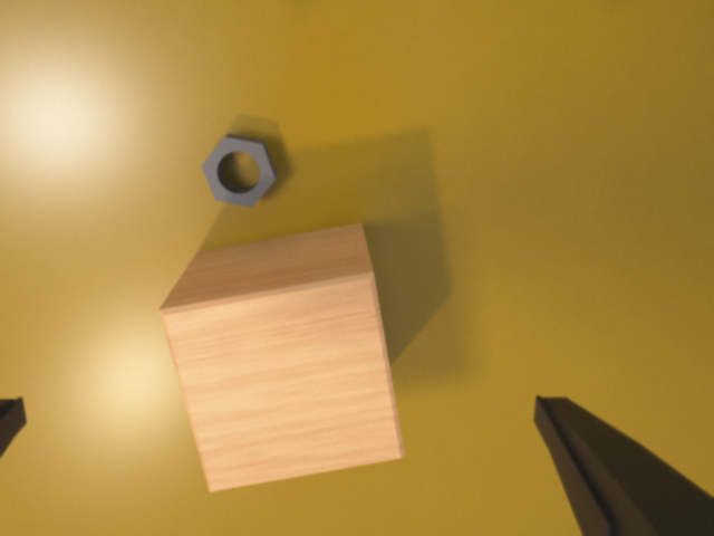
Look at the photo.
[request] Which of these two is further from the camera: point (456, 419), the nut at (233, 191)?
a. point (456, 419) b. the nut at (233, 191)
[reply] a.
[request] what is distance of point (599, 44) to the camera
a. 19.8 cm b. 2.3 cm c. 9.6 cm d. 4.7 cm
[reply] a.
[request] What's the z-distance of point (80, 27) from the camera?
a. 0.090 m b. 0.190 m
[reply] b.
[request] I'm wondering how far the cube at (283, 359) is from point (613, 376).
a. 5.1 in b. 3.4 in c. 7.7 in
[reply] a.
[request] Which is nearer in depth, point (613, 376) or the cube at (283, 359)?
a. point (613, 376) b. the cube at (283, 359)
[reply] b.
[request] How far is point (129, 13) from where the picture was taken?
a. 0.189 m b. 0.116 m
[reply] a.
